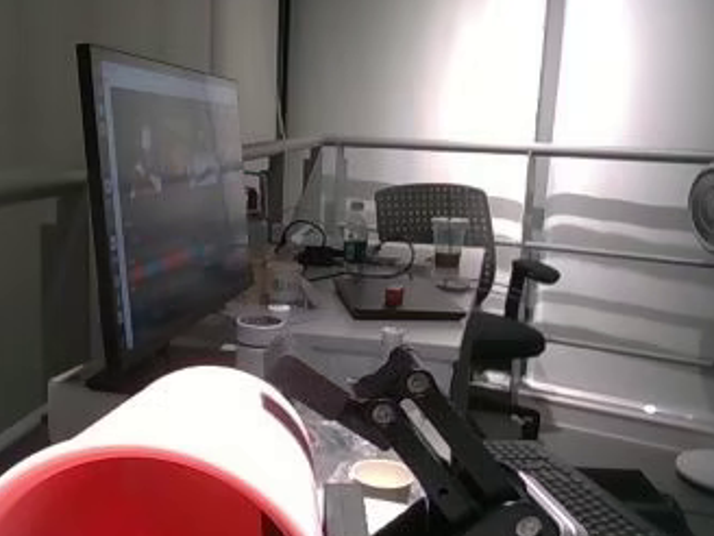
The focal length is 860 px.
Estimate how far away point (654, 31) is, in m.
2.661
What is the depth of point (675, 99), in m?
2.673
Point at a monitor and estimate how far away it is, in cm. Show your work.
Position in the image: (166, 162)
Endpoints: (156, 62), (180, 333)
Size in pixels = √((180 − 156)² + (333 − 62)²) = 272 px
Physical size ≈ 36.1 cm
Depth = focal length × physical size ÷ size in pixels = 860 × 36.1 ÷ 272 = 114.1 cm
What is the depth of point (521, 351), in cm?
270.4
